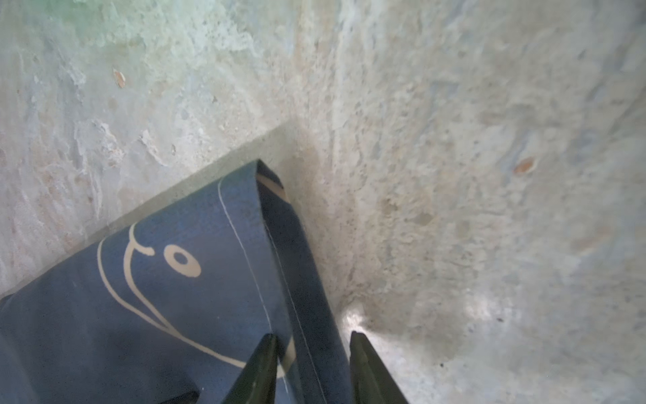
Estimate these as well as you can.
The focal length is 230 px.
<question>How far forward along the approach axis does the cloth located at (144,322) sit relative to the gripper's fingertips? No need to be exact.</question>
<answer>3 cm.</answer>
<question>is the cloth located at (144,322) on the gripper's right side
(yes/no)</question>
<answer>No.</answer>
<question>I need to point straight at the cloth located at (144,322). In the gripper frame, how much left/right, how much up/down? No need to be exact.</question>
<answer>Left 11 cm / down 3 cm.</answer>
